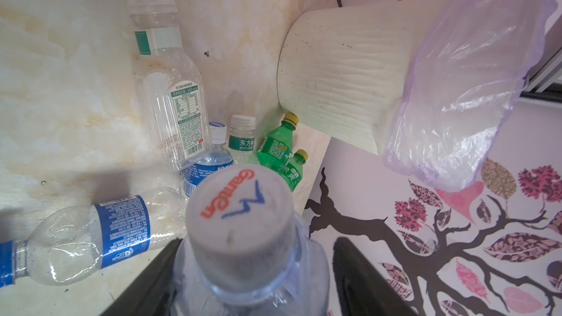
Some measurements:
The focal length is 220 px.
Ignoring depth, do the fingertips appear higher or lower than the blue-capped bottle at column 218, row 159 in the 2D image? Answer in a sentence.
The fingertips are lower in the 2D image.
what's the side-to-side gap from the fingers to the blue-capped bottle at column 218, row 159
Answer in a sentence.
To line the gripper up with the blue-capped bottle at column 218, row 159, it needs to move 5 cm left.
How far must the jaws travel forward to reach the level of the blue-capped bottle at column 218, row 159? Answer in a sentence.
The axial distance from the jaws to the blue-capped bottle at column 218, row 159 is 18 cm.
